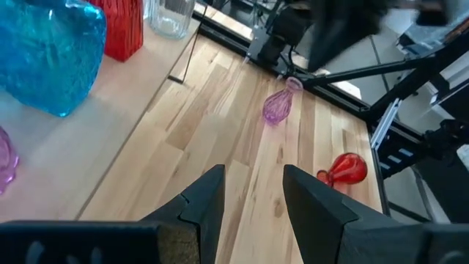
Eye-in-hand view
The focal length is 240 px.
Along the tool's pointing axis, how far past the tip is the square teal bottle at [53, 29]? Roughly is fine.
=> 80 millimeters.
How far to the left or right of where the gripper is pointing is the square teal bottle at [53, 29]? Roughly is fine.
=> 136 millimeters to the left.
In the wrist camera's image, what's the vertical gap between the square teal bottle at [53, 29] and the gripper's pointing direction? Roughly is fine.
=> 68 millimeters up.
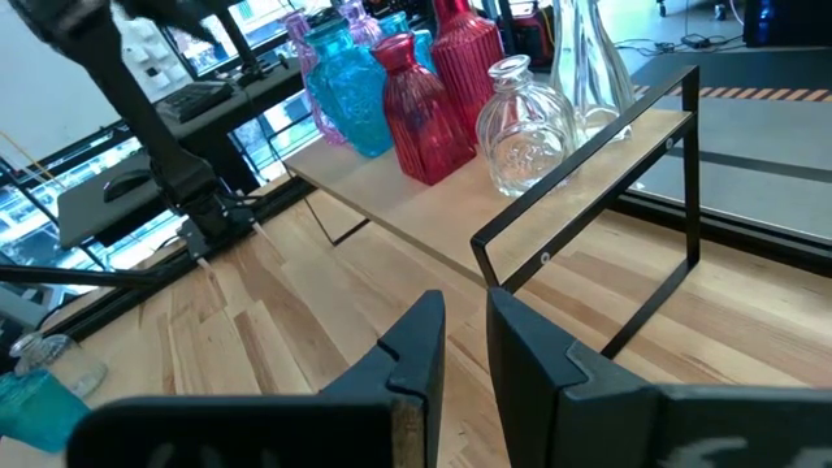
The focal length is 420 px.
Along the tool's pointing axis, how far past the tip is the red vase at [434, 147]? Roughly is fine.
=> 247 millimeters.
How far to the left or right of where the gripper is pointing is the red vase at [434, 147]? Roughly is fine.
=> 2 millimeters to the left.
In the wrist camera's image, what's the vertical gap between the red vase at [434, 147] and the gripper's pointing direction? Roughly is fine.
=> 2 millimeters up.
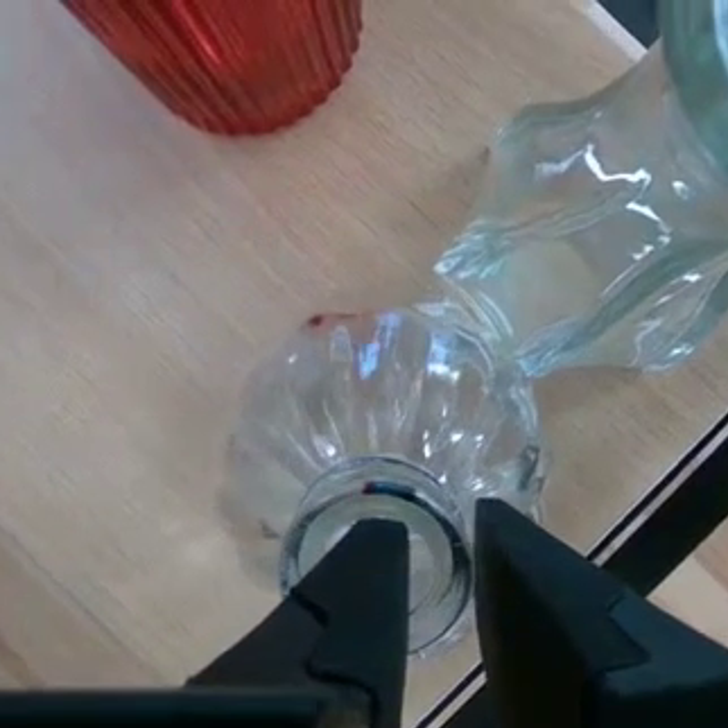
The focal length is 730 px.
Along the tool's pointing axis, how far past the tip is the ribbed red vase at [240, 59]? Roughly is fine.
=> 54 millimeters.
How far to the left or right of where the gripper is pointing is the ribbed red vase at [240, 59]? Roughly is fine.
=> 34 millimeters to the left.
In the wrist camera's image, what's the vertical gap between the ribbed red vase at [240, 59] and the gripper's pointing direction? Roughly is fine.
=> 69 millimeters up.
